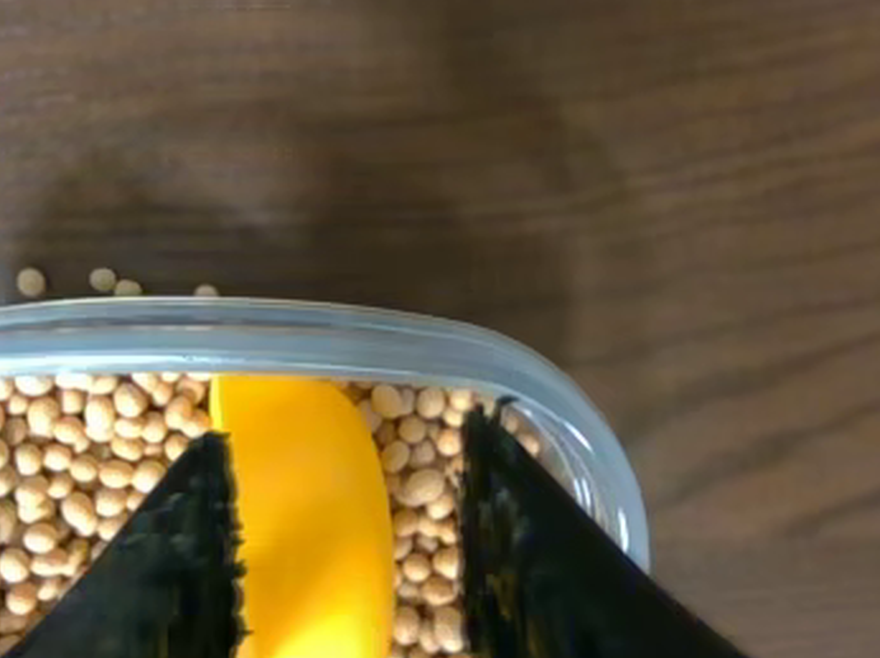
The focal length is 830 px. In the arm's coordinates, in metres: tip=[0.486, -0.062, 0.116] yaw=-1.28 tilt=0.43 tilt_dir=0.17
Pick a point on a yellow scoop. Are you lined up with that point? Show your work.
Yellow scoop: pixel (311, 494)
Going straight down, the gripper lands at: (306, 394)
Offset right in the picture ~ 0.000 m
Offset up in the picture ~ -0.016 m
Picture right, in the arm's axes = (cos(yaw), sin(yaw)) = (cos(-1.28), sin(-1.28)) = (0.287, -0.958)
Picture up, in the arm's axes = (-sin(yaw), cos(yaw)) = (0.958, 0.287)
Move = offset right * picture right + offset up * picture up = 0.000 * (0.287, -0.958) + (-0.016) * (0.958, 0.287) = (-0.015, -0.005) m
Goal = tip + move = (0.486, -0.062) + (-0.015, -0.005) = (0.471, -0.067) m
Length of the move = sqrt((-0.015)**2 + (-0.005)**2) = 0.016 m
Lined up (within 0.02 m)? 0.016 < 0.02, so yes
